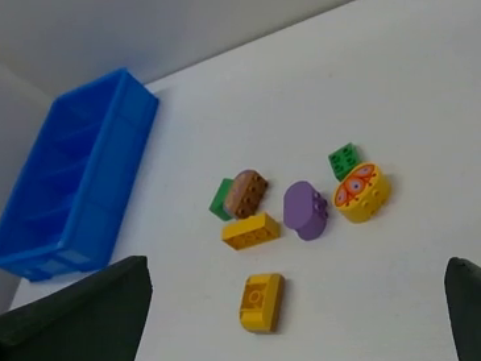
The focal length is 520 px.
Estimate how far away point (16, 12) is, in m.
0.861
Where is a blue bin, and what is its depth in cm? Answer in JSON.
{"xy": [98, 174], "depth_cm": 77.2}
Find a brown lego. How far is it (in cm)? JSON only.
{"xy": [247, 191], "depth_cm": 64.6}
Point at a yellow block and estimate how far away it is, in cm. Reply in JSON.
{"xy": [265, 287], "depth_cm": 56.0}
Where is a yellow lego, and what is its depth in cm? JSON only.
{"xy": [253, 231], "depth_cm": 60.5}
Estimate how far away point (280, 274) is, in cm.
56.9
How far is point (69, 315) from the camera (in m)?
0.102
